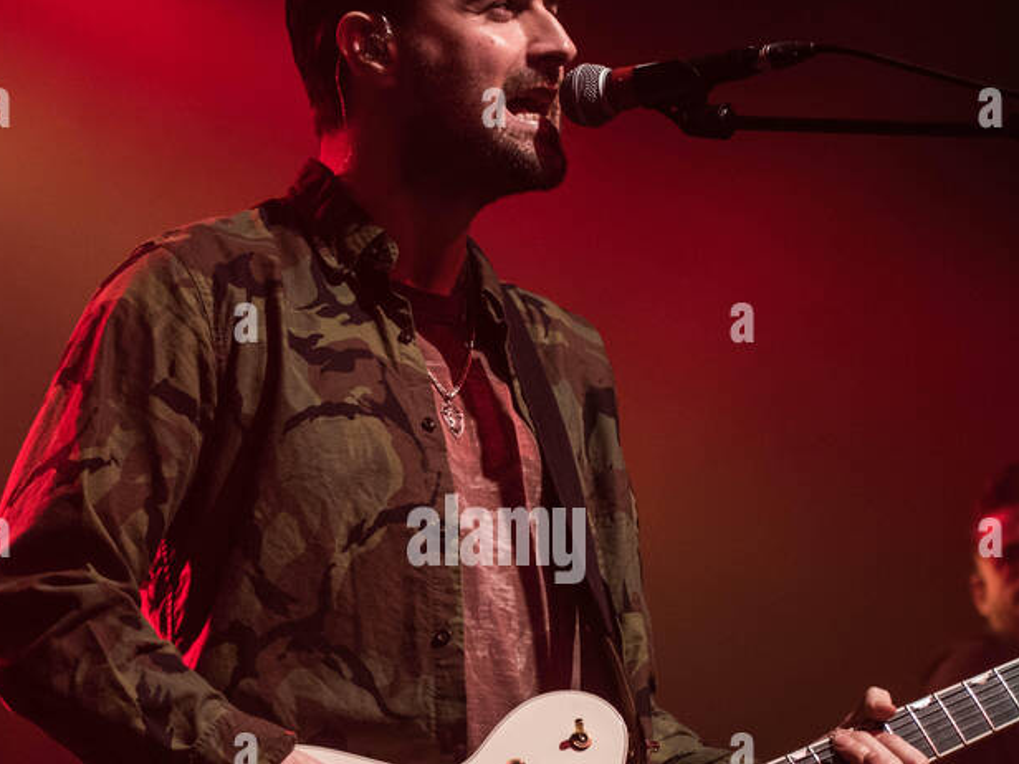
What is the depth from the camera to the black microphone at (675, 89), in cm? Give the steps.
Edge pixels: (562, 86), (815, 56)
Real span parallel to the image plane ≈ 35.0 cm
Span in the image = √((815 - 562)² + (86 - 56)²) = 255 px
Focal length ≈ 1860 px
Depth = focal length · real span / span in the image = 1860 · 35.0 / 255 = 255.3 cm
